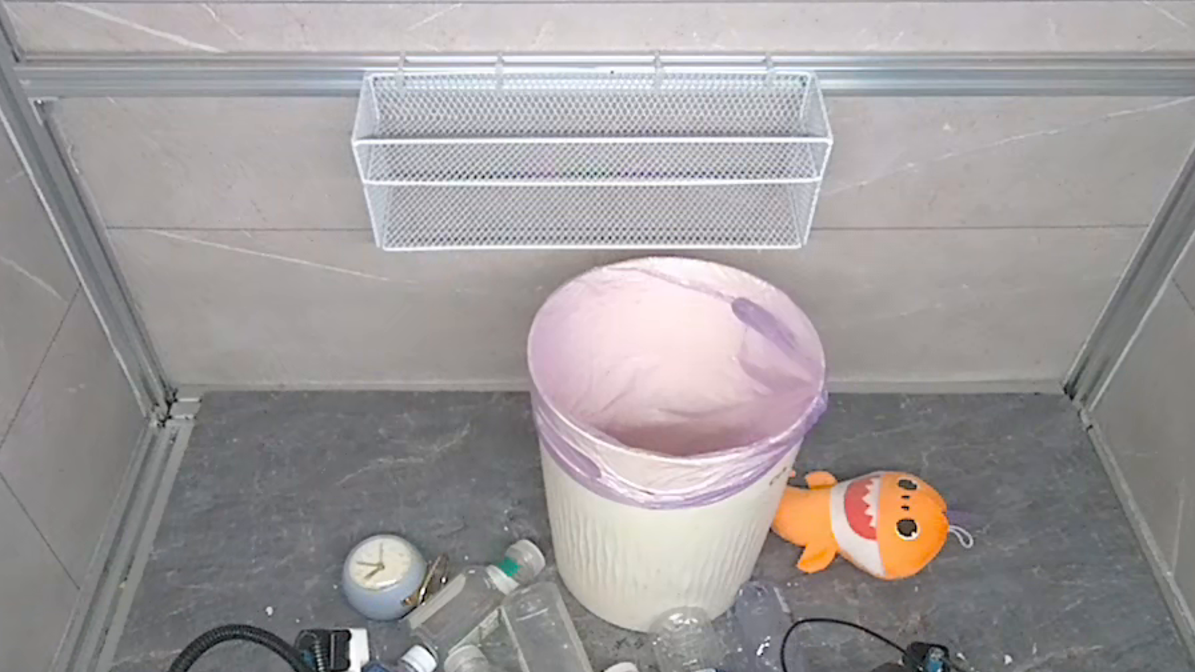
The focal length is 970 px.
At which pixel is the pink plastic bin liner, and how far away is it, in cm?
(659, 383), 102.9 cm
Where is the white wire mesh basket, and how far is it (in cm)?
(446, 150), 92.2 cm
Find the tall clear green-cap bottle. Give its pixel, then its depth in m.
(539, 622), 1.014 m
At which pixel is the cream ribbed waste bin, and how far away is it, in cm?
(619, 558), 90.0 cm
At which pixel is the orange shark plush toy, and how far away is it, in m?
(886, 526), 0.991 m
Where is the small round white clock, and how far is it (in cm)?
(382, 570), 100.8 cm
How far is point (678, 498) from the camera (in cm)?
80.4
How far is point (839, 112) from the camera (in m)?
0.985
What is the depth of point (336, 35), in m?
0.914
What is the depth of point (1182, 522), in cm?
110.7
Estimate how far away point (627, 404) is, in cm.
105.3
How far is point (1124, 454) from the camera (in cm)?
121.1
